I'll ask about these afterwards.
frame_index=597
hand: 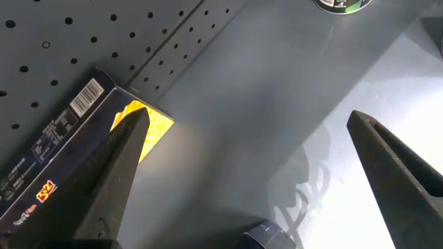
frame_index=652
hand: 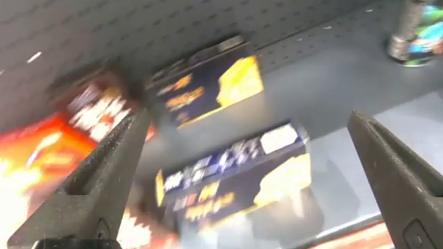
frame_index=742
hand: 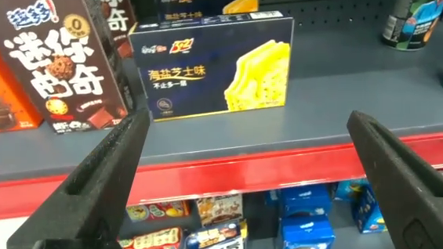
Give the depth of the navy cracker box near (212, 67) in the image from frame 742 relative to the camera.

The estimated depth of the navy cracker box near (212, 67) in the image from frame 742 from the camera is 26.5 cm.

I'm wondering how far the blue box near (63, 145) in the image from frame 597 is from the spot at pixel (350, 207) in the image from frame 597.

The straight-line distance between the spot at pixel (350, 207) in the image from frame 597 and the blue box near (63, 145) in the image from frame 597 is 25.0 cm.

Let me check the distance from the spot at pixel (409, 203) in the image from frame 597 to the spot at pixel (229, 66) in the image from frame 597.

The actual distance between the spot at pixel (409, 203) in the image from frame 597 and the spot at pixel (229, 66) in the image from frame 597 is close to 23.7 cm.

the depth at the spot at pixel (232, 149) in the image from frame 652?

The spot at pixel (232, 149) in the image from frame 652 has a depth from the camera of 26.9 cm.

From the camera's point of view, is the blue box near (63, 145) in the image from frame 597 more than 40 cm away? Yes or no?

No.

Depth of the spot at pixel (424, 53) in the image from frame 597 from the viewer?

Measured from the camera, the spot at pixel (424, 53) in the image from frame 597 is 24.2 cm away.

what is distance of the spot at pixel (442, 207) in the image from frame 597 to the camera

The camera depth at the spot at pixel (442, 207) in the image from frame 597 is 7.0 cm.

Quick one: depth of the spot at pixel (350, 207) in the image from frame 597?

The distance from the camera to the spot at pixel (350, 207) in the image from frame 597 is 22.0 cm.

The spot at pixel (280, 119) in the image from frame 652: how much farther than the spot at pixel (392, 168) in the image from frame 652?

Relative to the spot at pixel (392, 168) in the image from frame 652, the spot at pixel (280, 119) in the image from frame 652 is further back by 30.7 cm.

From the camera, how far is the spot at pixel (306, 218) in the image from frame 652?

The camera depth at the spot at pixel (306, 218) in the image from frame 652 is 29.5 cm.

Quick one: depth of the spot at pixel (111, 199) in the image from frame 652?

The z-distance from the camera to the spot at pixel (111, 199) in the image from frame 652 is 8.3 cm.

